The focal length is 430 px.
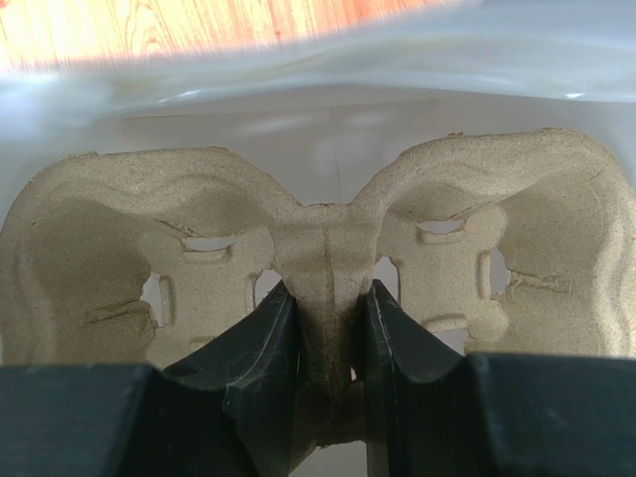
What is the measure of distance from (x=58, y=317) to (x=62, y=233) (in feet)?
0.087

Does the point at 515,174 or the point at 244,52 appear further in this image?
the point at 244,52

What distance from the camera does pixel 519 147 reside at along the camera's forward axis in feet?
0.401

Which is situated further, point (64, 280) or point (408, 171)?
point (64, 280)

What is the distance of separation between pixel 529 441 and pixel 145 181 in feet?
0.380

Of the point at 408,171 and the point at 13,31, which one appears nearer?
the point at 408,171

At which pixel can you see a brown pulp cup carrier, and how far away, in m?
(507, 220), 0.164 m

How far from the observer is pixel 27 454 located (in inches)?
1.19

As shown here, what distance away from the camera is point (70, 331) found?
13.9cm

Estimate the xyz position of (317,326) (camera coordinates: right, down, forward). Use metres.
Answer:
(0.000, 0.024, 0.116)

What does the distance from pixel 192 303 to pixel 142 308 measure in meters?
0.019

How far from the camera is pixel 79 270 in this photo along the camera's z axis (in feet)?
0.464

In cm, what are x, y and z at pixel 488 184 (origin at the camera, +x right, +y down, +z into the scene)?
(5.1, -1.6, 12.5)

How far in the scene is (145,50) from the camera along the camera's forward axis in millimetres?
280

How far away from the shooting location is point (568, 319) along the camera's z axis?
14.8 centimetres

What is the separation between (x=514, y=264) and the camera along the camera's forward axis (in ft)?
0.539

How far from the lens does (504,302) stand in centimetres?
17.0

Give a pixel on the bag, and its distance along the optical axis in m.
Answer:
(507, 89), 0.234 m
